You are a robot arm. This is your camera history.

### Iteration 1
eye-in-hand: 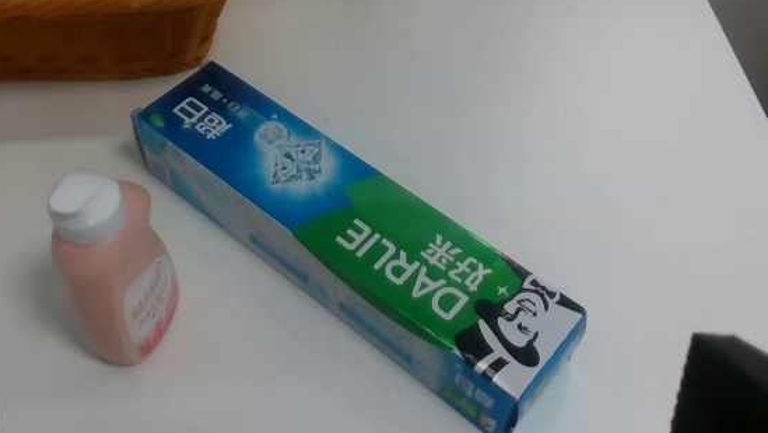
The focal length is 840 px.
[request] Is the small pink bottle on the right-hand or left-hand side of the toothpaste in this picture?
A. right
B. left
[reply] B.

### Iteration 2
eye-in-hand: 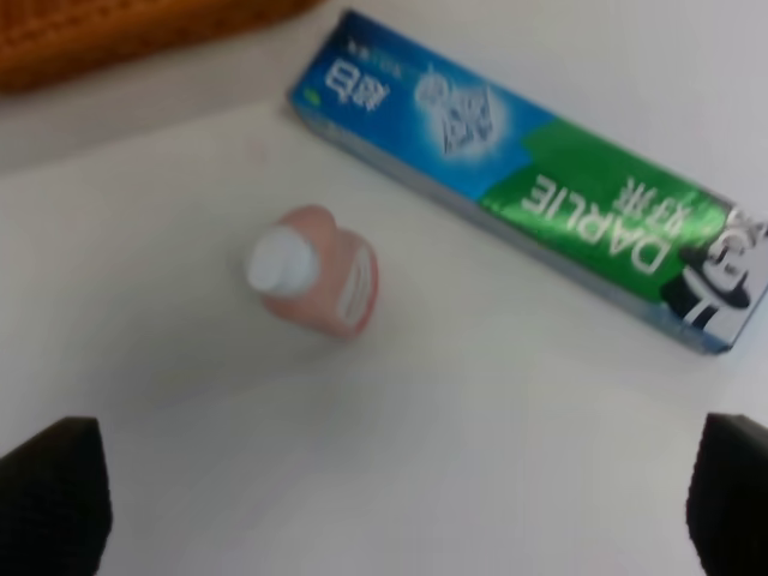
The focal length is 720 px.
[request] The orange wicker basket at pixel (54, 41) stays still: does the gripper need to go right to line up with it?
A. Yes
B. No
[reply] B.
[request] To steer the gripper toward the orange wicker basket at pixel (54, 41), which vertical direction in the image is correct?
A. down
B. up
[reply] B.
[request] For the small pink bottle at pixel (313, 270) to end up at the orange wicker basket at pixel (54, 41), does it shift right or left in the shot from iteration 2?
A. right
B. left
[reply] B.
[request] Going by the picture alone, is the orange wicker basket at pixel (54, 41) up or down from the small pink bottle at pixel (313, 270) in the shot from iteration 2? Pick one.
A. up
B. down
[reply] A.
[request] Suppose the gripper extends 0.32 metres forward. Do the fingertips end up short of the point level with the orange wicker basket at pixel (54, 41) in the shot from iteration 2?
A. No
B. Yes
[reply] A.
